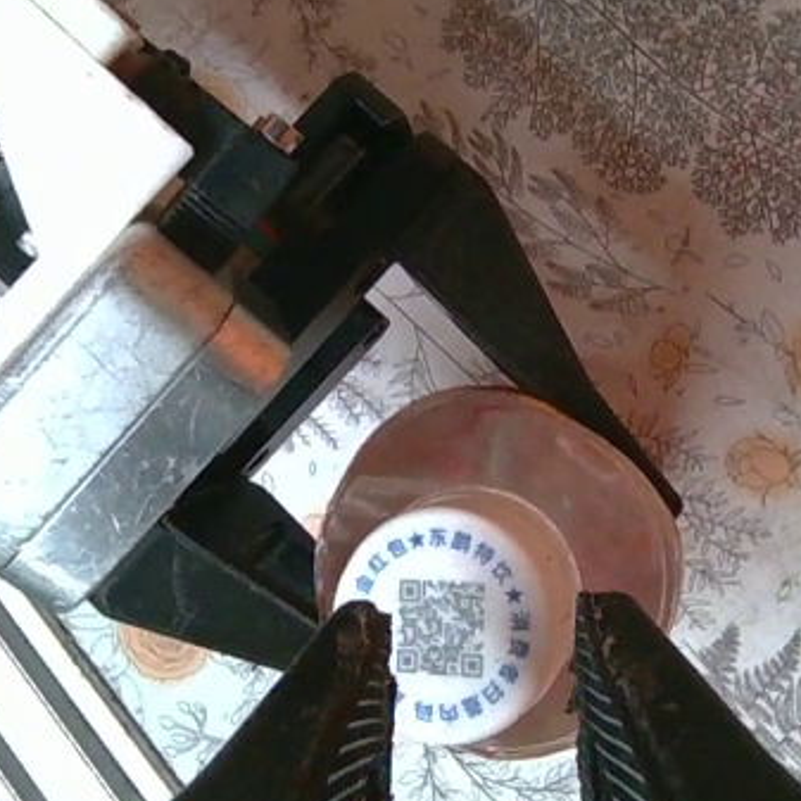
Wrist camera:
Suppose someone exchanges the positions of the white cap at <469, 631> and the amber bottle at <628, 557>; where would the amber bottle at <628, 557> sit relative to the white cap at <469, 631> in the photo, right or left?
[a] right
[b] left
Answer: b
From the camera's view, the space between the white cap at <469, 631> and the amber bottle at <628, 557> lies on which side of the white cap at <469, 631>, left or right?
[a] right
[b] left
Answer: a
